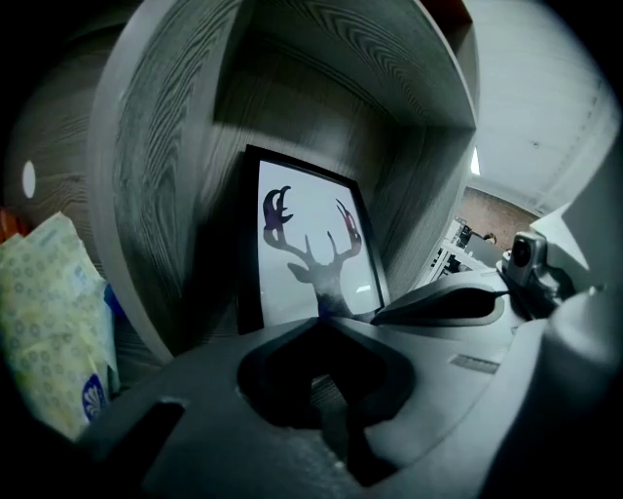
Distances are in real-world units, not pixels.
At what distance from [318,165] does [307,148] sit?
0.083 feet

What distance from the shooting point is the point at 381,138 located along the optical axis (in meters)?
0.19

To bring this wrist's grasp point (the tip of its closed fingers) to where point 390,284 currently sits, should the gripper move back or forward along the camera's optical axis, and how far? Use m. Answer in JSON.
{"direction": "forward", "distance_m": 0.096}

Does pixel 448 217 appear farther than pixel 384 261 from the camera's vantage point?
No

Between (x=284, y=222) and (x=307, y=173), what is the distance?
0.07 metres

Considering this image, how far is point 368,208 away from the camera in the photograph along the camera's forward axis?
241 millimetres

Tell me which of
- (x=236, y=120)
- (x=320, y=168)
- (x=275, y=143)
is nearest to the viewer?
(x=236, y=120)

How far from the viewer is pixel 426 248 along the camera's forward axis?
0.16 m

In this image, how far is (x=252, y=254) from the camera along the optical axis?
0.10m

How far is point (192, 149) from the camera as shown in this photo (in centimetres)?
7.2

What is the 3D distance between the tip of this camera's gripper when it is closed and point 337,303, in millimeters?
16

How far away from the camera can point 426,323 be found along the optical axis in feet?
0.24

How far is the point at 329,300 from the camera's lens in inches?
4.61

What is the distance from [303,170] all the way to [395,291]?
206 mm

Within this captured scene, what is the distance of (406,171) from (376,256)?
0.14 meters

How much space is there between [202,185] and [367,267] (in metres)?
0.19

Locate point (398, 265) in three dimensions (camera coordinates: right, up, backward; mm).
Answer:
(121, -26, -197)

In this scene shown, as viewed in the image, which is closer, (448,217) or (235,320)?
(235,320)

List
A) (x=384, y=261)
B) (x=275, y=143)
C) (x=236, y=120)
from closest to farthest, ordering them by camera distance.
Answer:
(x=236, y=120), (x=275, y=143), (x=384, y=261)

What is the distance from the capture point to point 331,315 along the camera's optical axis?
4.43 inches

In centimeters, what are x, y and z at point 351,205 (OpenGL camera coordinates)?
(4.5, 5.4, -17.6)

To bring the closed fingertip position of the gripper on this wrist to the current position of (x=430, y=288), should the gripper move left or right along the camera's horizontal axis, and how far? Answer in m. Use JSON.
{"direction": "right", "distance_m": 0.091}

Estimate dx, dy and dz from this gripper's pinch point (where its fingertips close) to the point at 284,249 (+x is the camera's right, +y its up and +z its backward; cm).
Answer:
(-3.2, 5.3, -0.1)

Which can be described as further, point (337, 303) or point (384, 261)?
point (384, 261)

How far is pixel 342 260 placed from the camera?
139 millimetres

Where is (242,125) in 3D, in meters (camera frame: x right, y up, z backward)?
(-0.073, 0.123, -0.112)

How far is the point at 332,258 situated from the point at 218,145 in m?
0.16
